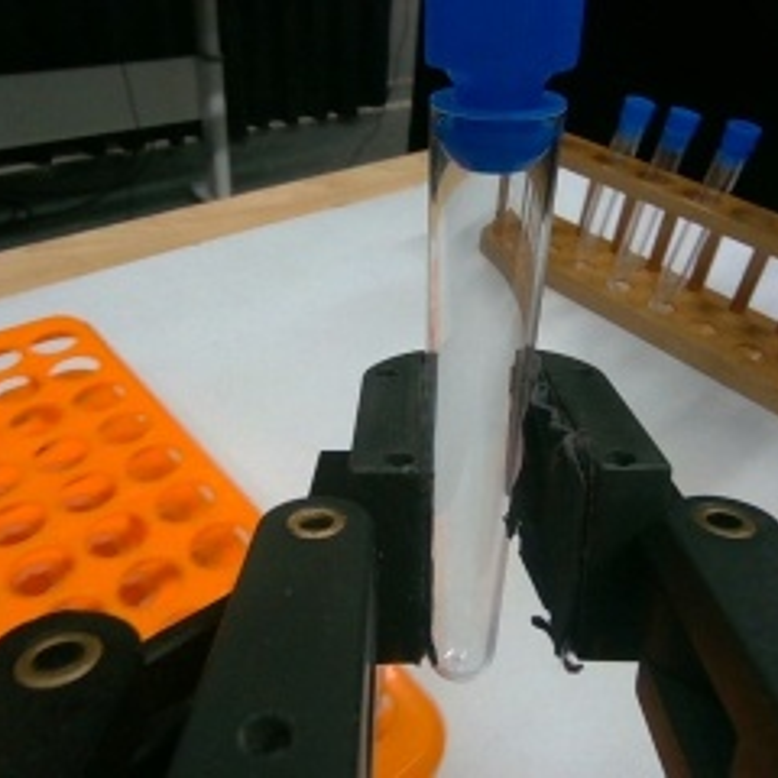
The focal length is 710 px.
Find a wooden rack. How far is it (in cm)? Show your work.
Position in the image: (776, 364)
Edge pixels: (678, 357), (738, 199)
Size in the image = sqrt((738 - 678)^2 + (357 - 199)^2) = 169 px
Actual size: about 9.0 cm
Distance = focal length * actual size / size in the image = 710 * 9.0 / 169 = 37.8 cm
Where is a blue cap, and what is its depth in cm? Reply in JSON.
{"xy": [500, 40], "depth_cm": 5.8}
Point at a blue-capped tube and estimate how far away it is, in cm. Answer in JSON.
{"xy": [743, 131], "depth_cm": 35.0}
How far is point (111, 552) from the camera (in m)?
0.21
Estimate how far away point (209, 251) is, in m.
0.46
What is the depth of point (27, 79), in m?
1.52
